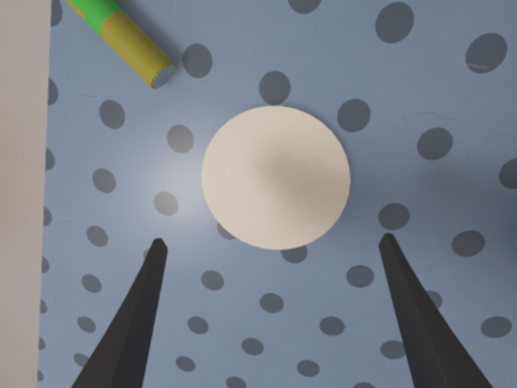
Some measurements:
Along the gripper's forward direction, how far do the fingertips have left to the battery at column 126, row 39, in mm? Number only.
107
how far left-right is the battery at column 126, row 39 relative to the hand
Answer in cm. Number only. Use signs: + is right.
-8.4
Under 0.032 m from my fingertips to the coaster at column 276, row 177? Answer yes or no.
no
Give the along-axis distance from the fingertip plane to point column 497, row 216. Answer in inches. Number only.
1.5
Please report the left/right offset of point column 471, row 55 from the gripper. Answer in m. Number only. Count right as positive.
+0.113
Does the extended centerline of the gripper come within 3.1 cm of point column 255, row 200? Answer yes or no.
no
